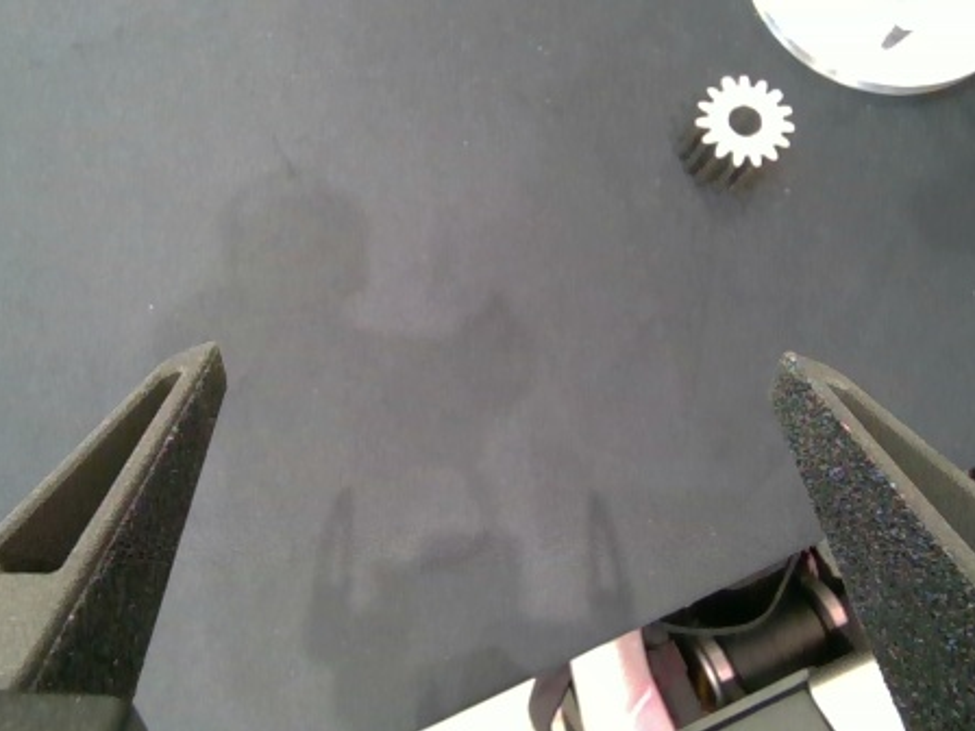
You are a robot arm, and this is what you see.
true width of the gear seen at (736, 138) = 3.7 cm
